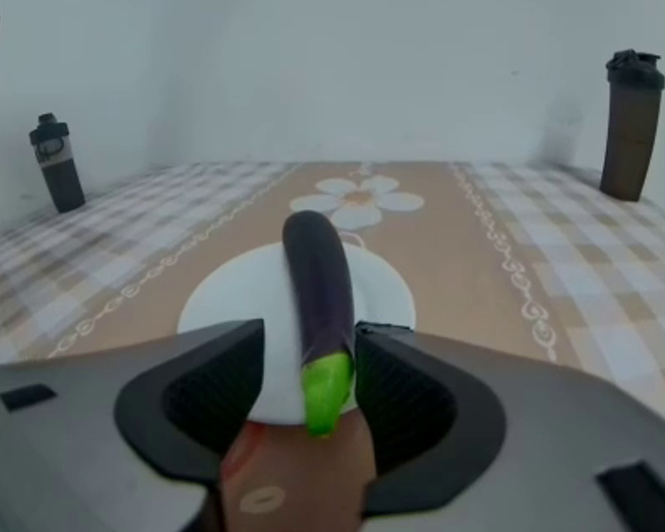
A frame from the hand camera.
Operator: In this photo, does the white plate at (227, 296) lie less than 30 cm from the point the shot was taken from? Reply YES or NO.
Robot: YES
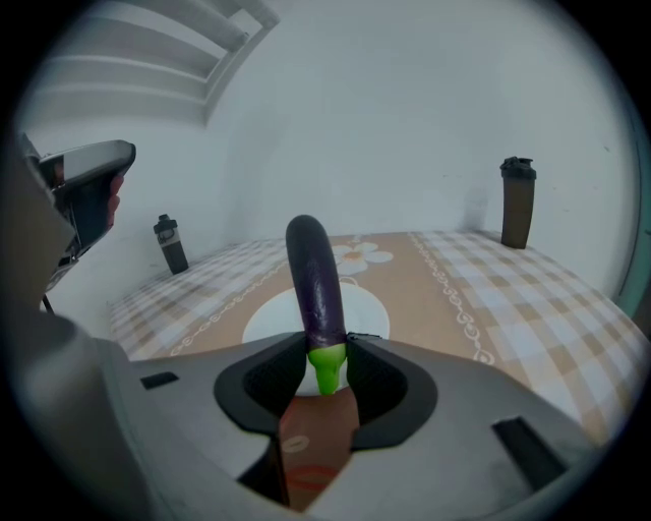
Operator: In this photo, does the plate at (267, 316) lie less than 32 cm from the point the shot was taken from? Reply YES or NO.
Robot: YES
